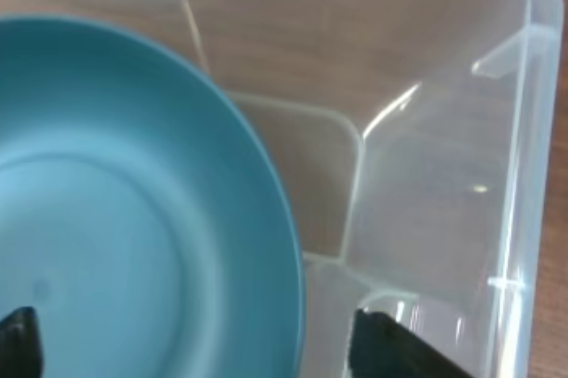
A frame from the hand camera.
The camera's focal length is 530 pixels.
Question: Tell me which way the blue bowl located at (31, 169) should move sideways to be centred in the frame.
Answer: right

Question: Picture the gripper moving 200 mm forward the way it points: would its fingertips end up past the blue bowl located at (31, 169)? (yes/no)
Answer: yes

